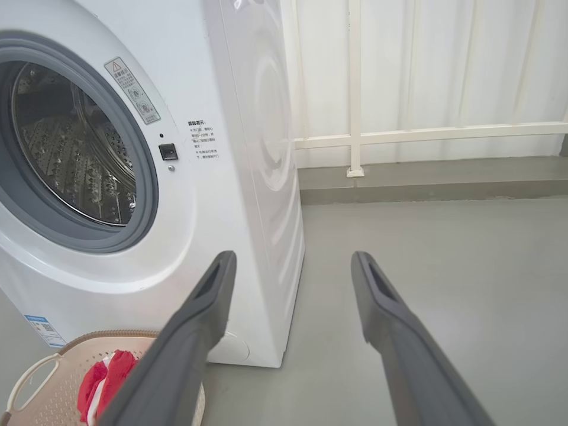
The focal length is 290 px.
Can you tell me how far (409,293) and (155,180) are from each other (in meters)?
0.660

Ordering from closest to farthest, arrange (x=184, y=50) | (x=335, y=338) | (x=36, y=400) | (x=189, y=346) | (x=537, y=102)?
1. (x=189, y=346)
2. (x=184, y=50)
3. (x=36, y=400)
4. (x=335, y=338)
5. (x=537, y=102)

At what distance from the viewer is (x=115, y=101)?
0.382 meters

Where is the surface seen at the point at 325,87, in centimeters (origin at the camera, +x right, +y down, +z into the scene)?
(16.9, -52.3, 126.1)

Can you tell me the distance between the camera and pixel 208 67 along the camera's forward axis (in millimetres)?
328

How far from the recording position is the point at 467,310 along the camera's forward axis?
0.674 meters

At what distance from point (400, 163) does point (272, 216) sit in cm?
106.2

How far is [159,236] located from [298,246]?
0.427 meters

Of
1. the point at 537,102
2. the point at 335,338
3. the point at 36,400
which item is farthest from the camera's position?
the point at 537,102

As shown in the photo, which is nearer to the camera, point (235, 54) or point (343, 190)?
point (235, 54)

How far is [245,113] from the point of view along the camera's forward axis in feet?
1.358

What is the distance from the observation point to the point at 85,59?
0.364 m

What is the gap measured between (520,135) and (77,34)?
1.413m

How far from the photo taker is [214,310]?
82 millimetres

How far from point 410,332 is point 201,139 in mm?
345

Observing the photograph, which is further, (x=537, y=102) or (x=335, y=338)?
(x=537, y=102)

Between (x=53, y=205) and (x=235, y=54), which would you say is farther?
(x=53, y=205)

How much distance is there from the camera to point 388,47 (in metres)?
1.159

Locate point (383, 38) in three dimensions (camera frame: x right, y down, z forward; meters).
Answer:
(0.376, -0.663, 1.150)

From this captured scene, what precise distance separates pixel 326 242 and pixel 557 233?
2.373 ft

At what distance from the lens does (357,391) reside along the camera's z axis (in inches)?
21.11

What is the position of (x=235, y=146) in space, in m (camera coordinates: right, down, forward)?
(-0.063, -0.084, 0.377)

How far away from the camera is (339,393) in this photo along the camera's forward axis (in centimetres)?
53.6
